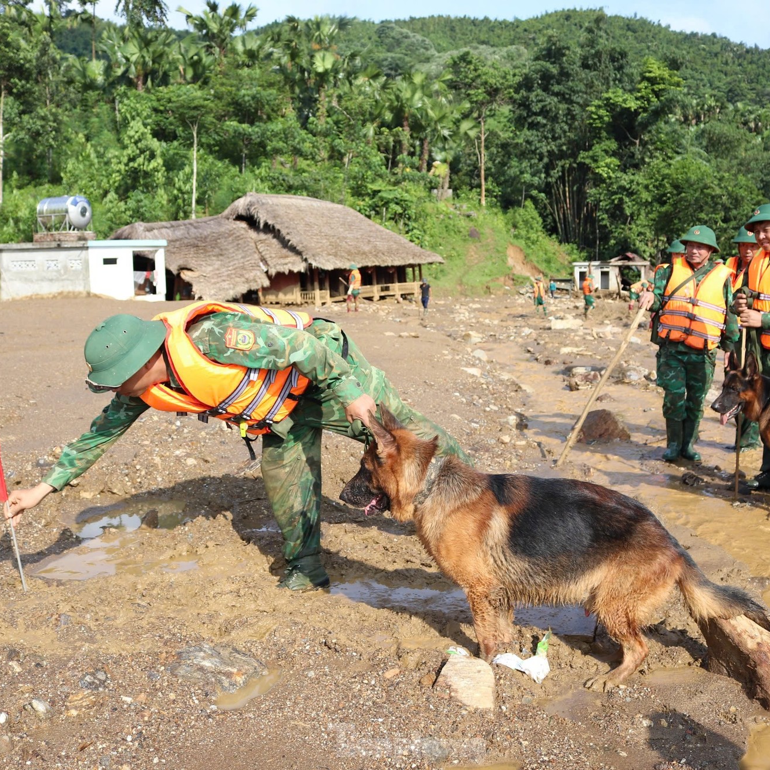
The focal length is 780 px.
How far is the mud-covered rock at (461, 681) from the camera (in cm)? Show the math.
Edge pixels: (437, 678), (494, 699)
Real size ~ 30.4 cm
Size in the image = sqrt((494 - 437)**2 + (699 - 678)**2) = 61 px
Distance from the camera = focal length * real size / size in the image = 780 * 30.4 / 61 = 388.7 cm
